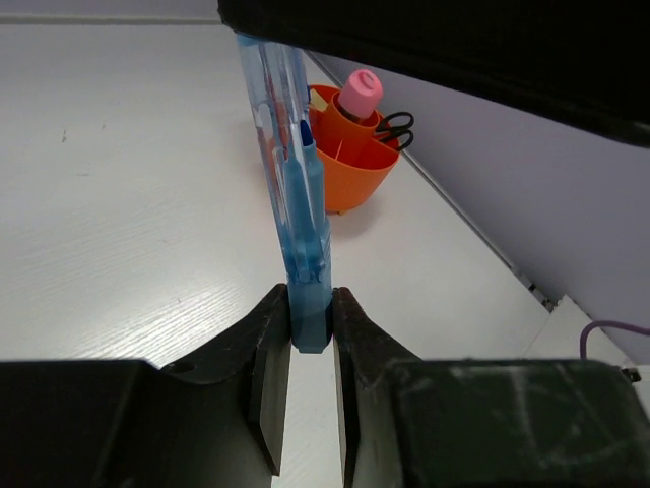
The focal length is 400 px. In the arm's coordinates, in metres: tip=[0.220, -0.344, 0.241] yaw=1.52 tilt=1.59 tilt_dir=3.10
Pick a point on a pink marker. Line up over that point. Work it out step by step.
Pink marker: pixel (362, 92)
Spot straight below the gripper: (201, 443)
Error right in the image ≈ 0.075 m
Error up in the image ≈ 0.315 m
Image right, in the arm's axes = (cos(yaw), sin(yaw)) = (cos(1.52), sin(1.52)) = (0.051, 0.999)
Image up, in the arm's axes = (-sin(yaw), cos(yaw)) = (-0.999, 0.051)
Move = error right × image right + error up × image up = 0.075 × (0.051, 0.999) + 0.315 × (-0.999, 0.051) = (-0.311, 0.091) m
Goal = tip + move = (0.220, -0.344) + (-0.311, 0.091) = (-0.091, -0.253) m
Distance to move = √((-0.311)² + 0.091²) = 0.324 m
Lined up already (within 0.02 m)? 0.324 ≥ 0.02, so no
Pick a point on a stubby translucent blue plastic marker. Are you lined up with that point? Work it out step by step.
Stubby translucent blue plastic marker: pixel (274, 68)
Spot straight below the gripper: (201, 443)
Error right in the image ≈ -0.039 m (as if seen from straight overhead; perspective puts the point's pixel right of the landing spot)
Error up in the image ≈ 0.001 m
Image right, in the arm's axes = (cos(yaw), sin(yaw)) = (cos(1.52), sin(1.52)) = (0.051, 0.999)
Image up, in the arm's axes = (-sin(yaw), cos(yaw)) = (-0.999, 0.051)
Move = error right × image right + error up × image up = -0.039 × (0.051, 0.999) + 0.001 × (-0.999, 0.051) = (-0.003, -0.039) m
Goal = tip + move = (0.220, -0.344) + (-0.003, -0.039) = (0.217, -0.383) m
Distance to move = √((-0.003)² + (-0.039)²) = 0.039 m
Lined up (within 0.02 m)? 0.039 ≥ 0.02, so no
